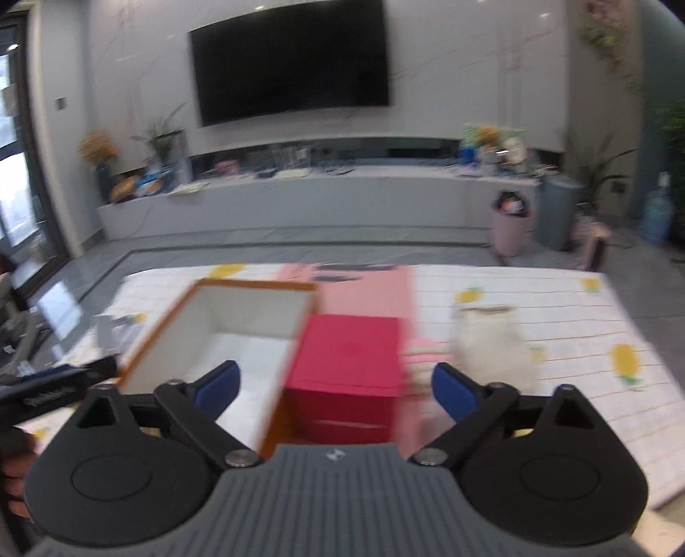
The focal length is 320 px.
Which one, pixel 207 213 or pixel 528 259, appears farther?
pixel 207 213

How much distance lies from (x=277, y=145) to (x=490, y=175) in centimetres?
126.0

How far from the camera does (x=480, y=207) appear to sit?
1606mm

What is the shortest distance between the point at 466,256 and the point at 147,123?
2.178 metres

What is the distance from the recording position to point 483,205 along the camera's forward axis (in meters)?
1.597

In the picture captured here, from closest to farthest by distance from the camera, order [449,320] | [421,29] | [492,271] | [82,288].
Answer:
[449,320], [492,271], [421,29], [82,288]

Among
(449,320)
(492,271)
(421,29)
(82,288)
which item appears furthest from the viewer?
(82,288)

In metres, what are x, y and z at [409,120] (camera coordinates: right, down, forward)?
(0.411, -0.953, 1.620)

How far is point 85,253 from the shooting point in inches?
76.01

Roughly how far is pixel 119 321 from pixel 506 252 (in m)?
1.557

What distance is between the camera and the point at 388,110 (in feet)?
5.257

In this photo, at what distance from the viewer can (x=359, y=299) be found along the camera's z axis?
588 millimetres

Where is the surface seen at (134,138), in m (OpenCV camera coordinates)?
(-1.443, -1.062, 1.771)

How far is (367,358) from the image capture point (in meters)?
0.324

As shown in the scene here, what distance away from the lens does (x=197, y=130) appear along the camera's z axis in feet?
5.739

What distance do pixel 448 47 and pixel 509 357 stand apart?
175.3 centimetres

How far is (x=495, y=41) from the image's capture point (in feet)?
4.083

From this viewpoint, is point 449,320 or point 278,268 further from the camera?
point 278,268

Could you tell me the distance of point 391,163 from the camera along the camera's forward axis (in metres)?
1.771

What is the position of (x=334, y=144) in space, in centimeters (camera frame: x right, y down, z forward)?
(-1.7, -84.2, 176.3)

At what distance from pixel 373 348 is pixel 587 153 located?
86.26 inches

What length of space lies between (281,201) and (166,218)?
82.1 cm

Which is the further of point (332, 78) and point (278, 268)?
point (332, 78)
